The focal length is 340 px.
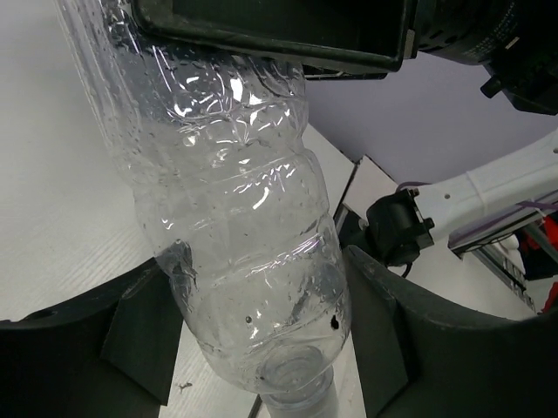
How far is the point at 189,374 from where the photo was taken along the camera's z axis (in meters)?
0.324

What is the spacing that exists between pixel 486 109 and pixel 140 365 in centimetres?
68.6

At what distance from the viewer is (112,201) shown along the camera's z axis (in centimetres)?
36.9

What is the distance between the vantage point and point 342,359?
1.416 feet

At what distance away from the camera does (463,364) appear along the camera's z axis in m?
0.069

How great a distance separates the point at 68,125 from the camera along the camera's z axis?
1.263 ft

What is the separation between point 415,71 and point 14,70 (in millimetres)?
599

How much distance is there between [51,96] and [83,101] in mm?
33

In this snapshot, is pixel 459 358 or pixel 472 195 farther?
pixel 472 195

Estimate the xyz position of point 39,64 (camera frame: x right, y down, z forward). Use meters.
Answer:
(-0.291, -0.181, 0.406)

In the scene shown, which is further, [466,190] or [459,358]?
[466,190]

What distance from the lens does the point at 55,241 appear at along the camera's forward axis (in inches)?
12.43

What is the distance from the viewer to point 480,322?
64 millimetres

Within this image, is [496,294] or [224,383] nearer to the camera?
[224,383]

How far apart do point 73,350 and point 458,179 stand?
0.437 m

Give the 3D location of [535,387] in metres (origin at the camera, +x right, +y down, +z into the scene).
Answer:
(0.039, 0.027, 0.052)

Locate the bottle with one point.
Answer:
[244, 234]

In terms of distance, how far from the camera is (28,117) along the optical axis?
36.3 centimetres
